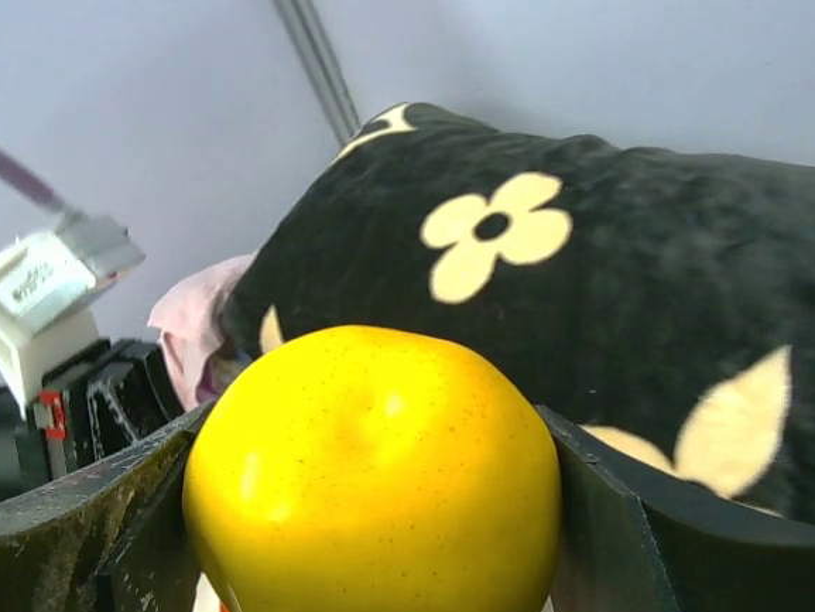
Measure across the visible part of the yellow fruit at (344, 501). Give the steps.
Actual span ≈ 7.2 cm
Opposite edges: (184, 501), (560, 501)
Span in the image = 560 − 184 = 376 px
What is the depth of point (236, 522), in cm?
9.0
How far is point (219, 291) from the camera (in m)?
0.574
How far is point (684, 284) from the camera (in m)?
0.299
